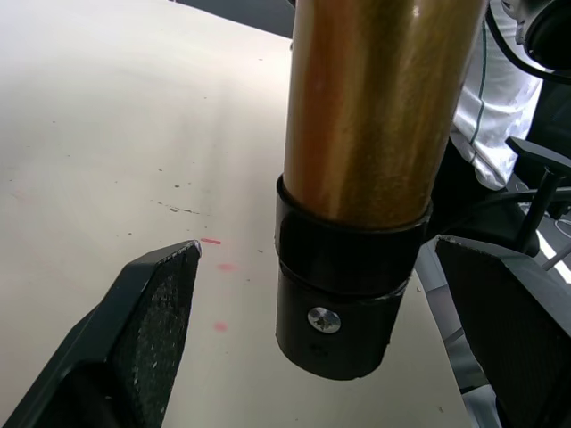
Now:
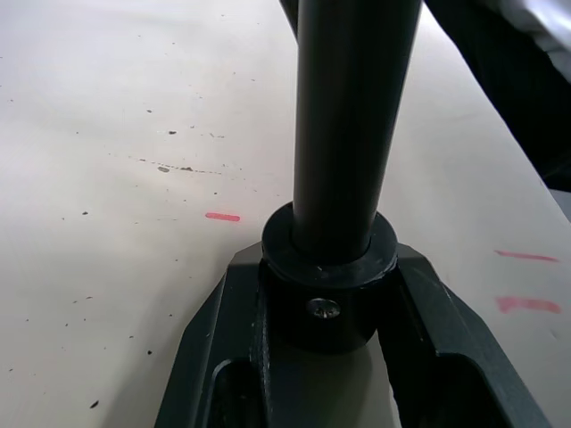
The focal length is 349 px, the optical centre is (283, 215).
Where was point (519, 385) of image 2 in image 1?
on the gripper
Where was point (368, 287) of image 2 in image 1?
on the gripper
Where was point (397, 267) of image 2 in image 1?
on the gripper
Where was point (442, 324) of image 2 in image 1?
on the gripper
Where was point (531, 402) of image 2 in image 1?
on the gripper
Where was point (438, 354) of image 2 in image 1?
on the gripper
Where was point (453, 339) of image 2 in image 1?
on the gripper
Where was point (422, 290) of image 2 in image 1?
on the gripper
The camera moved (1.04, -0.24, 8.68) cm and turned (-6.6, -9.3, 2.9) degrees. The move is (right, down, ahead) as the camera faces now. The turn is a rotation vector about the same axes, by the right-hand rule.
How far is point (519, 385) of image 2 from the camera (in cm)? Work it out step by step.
Same point in image 1: it moves with the camera, so can't triangulate
Depth by eye ≈ 5.6 cm
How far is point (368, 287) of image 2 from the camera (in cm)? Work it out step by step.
Same point in image 1: it moves with the camera, so can't triangulate
Depth by eye ≈ 6.6 cm
